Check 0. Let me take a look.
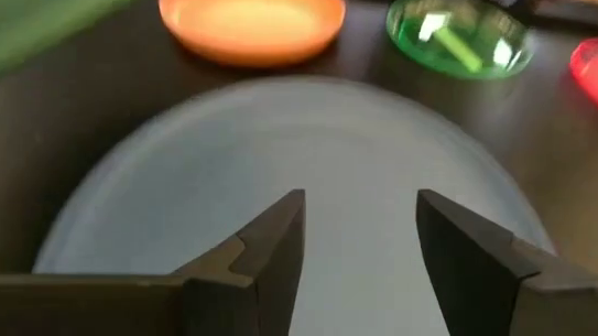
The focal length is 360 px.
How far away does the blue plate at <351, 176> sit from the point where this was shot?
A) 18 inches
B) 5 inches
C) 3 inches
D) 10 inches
D

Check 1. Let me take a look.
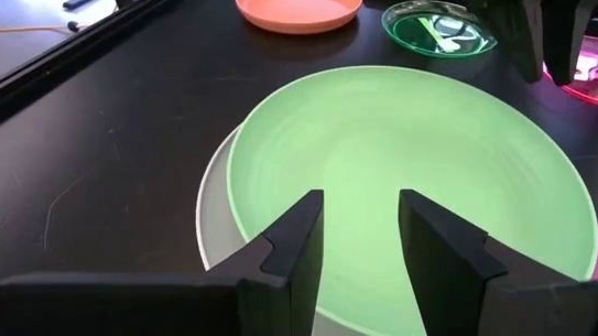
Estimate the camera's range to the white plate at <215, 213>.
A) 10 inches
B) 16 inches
A

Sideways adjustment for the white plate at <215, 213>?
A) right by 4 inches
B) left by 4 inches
B

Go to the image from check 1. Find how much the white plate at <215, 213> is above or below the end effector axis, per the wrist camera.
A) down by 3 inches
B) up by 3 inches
A

